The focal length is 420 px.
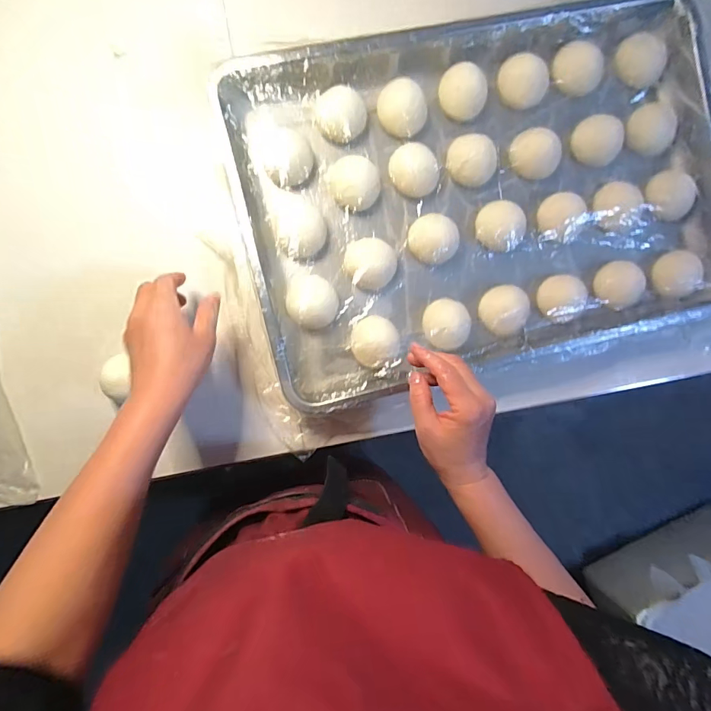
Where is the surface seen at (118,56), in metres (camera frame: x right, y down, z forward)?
(-0.275, -0.347, 0.504)

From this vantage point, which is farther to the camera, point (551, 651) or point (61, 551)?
point (61, 551)

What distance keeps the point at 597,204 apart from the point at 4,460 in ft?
2.586

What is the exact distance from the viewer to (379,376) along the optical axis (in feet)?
1.610

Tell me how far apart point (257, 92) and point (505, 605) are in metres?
0.526

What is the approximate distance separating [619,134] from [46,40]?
0.686 metres

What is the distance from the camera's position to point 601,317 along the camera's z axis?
53.3 centimetres

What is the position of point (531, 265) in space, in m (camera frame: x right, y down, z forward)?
(0.225, -0.115, 0.534)

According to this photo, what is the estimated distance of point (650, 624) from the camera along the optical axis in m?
1.287

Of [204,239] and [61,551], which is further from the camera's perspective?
[204,239]

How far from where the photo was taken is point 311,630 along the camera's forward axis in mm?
210

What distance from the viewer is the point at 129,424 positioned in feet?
1.154

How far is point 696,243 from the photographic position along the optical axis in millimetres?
549

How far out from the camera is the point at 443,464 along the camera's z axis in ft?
1.331

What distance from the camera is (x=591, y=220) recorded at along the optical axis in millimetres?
518

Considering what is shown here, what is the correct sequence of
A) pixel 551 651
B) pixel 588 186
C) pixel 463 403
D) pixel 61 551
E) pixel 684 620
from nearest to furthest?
pixel 551 651, pixel 61 551, pixel 463 403, pixel 588 186, pixel 684 620

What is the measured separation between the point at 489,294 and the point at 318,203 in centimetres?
23.4

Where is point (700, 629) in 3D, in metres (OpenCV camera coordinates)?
(1.082, 0.857, 1.280)

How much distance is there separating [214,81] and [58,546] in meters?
0.458

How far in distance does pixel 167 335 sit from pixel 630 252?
0.571 meters

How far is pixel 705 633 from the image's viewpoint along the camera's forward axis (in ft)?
4.206

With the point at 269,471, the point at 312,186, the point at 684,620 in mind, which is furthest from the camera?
the point at 684,620

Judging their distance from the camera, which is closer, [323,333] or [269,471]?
[323,333]
